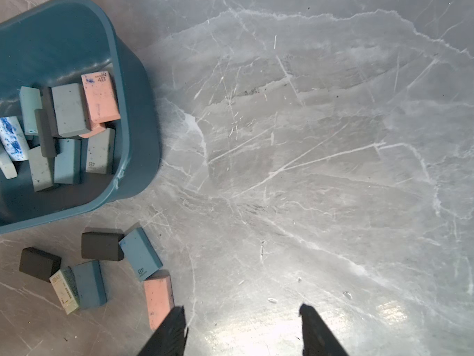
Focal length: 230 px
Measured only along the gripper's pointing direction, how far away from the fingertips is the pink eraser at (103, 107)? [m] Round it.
0.17 m

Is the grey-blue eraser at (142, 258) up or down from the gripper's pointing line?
down

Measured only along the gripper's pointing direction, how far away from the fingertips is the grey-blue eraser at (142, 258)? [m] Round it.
0.11 m

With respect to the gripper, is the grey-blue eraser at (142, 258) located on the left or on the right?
left

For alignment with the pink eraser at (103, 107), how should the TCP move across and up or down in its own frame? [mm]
135 mm to the left and 51 mm up

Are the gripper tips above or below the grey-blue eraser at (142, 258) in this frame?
below

